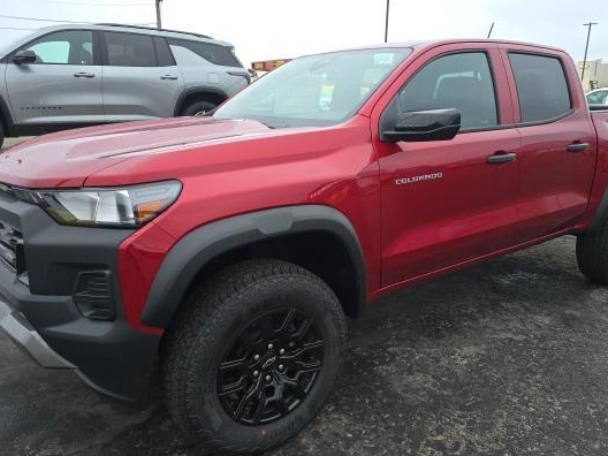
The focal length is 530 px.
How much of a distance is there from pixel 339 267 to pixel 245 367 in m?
0.63

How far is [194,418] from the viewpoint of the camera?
2.00 m

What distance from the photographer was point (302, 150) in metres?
2.22

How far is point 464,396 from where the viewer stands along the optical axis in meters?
2.62

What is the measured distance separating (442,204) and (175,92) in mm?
5328

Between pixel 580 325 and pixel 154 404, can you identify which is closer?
pixel 154 404

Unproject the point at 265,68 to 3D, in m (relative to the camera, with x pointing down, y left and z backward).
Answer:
(-4.73, 1.14, -15.87)

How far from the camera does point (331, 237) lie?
229 centimetres

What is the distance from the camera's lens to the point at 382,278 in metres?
2.57

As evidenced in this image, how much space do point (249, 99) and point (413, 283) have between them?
4.93ft

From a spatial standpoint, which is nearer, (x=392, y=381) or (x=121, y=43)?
(x=392, y=381)

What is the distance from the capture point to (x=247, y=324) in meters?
2.03

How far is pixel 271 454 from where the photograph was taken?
2249 millimetres

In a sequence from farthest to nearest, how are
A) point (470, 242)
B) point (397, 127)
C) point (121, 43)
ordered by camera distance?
point (121, 43), point (470, 242), point (397, 127)

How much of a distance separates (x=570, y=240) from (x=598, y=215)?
73.3 inches

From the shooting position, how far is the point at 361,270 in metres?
2.39

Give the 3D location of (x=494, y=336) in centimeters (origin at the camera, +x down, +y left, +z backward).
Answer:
(67, -118, -326)

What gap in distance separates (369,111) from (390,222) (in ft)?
1.73

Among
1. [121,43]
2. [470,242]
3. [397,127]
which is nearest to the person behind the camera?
[397,127]

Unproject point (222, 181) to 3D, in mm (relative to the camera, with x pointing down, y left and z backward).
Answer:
(-172, 298, -1977)

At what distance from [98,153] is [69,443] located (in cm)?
125

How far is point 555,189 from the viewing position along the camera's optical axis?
3.36 m

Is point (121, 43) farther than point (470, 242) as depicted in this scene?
Yes
